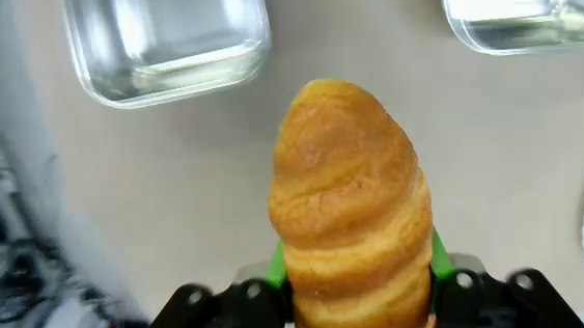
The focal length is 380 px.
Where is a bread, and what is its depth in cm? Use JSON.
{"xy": [349, 205], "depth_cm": 9.7}
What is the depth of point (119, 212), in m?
0.312
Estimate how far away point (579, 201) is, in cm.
32.5
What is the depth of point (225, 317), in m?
0.097
